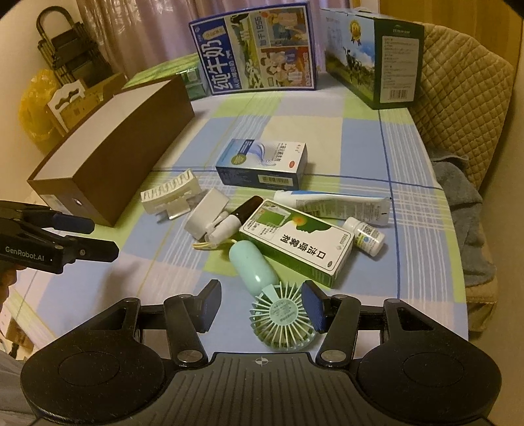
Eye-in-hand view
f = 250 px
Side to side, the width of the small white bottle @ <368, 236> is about 1.1 inches.
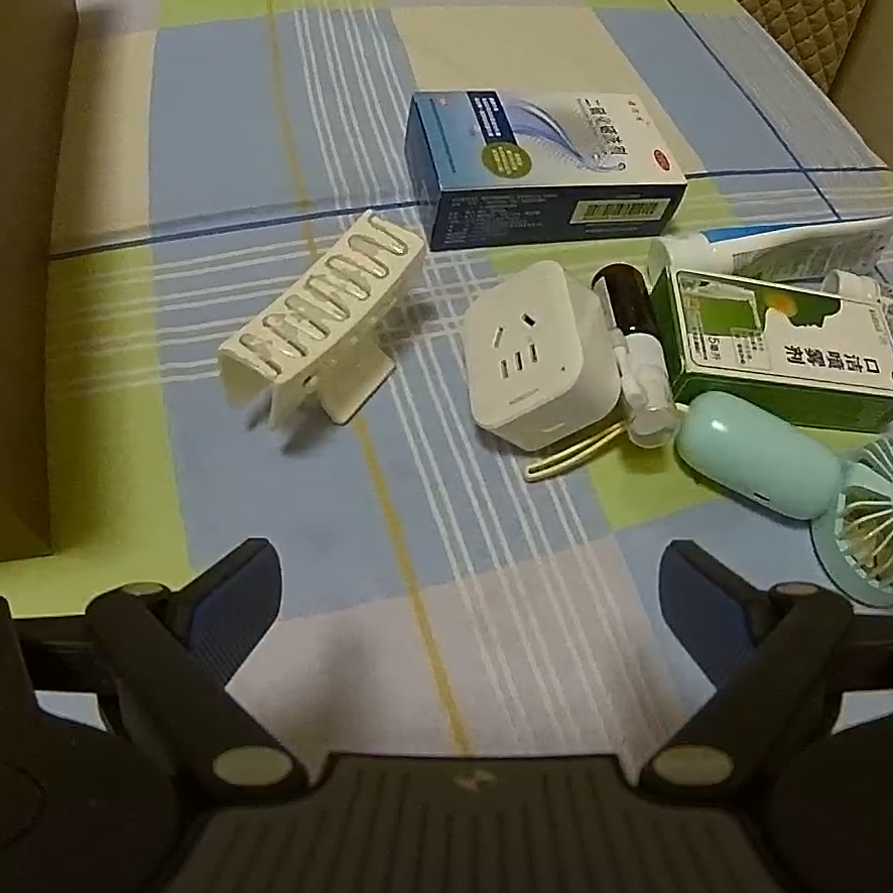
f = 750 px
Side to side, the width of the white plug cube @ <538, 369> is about 2.1 inches.
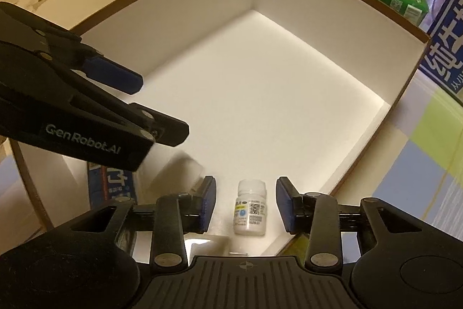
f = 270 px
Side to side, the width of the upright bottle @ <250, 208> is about 1.1 inches.
